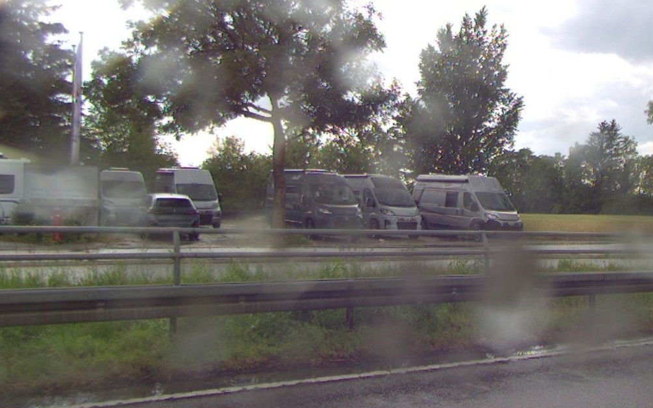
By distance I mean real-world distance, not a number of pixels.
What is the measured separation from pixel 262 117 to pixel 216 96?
5.16ft

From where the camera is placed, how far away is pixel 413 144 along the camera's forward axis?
39224 mm

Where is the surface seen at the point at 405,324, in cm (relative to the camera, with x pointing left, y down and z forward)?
(-94, 136, 752)

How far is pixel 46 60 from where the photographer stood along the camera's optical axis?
46401 millimetres

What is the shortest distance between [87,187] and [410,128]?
2114 cm

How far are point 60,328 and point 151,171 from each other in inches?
2188

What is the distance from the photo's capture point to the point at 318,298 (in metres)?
7.17

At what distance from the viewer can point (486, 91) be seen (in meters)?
37.9

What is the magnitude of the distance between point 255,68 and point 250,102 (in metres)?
4.16

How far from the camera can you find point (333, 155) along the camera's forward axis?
3825 centimetres

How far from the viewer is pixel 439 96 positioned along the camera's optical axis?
1441 inches

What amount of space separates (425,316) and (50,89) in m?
41.8

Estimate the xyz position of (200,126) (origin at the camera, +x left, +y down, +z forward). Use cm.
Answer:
(458, -277, 2492)

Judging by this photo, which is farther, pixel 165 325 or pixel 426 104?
pixel 426 104

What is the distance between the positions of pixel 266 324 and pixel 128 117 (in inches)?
628

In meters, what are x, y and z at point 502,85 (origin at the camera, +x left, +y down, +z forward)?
(-10.89, -7.04, 38.87)

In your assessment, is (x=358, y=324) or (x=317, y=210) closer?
(x=358, y=324)

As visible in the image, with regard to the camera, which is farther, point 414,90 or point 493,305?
point 414,90

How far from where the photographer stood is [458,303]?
9267mm

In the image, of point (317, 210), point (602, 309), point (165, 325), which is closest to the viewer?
point (165, 325)

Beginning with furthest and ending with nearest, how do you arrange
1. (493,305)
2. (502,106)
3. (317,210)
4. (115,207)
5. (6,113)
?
(6,113)
(502,106)
(115,207)
(317,210)
(493,305)

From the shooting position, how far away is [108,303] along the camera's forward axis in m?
6.39

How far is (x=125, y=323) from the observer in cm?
727
